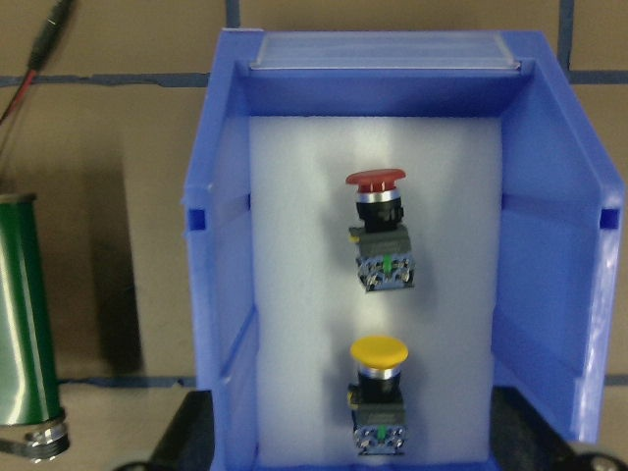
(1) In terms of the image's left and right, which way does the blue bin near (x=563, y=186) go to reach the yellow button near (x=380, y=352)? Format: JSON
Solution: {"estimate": "left"}
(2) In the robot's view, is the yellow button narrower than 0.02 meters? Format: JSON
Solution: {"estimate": false}
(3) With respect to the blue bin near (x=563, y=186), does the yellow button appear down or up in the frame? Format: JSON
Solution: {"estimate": "down"}
